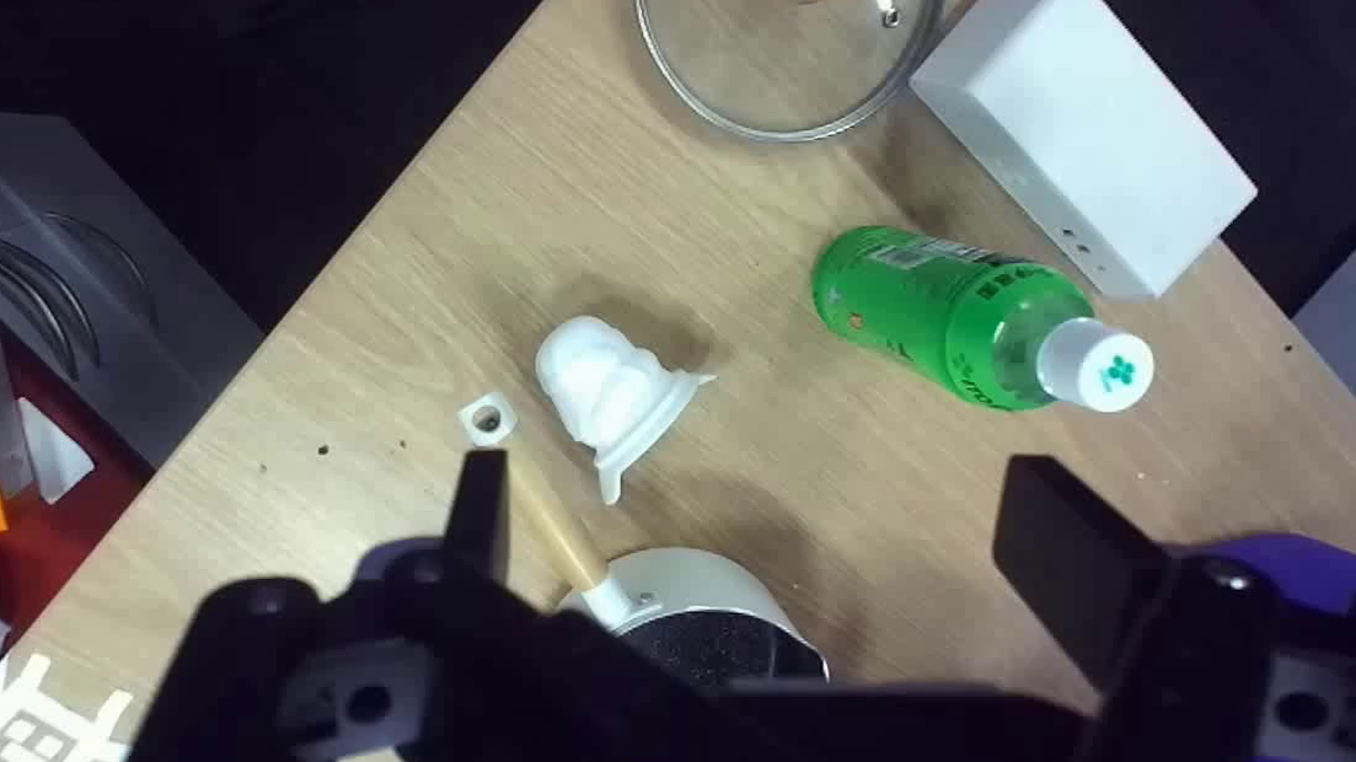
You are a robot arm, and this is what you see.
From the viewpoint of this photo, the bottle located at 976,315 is 37.7 cm away.
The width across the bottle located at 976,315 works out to 6.3 cm.
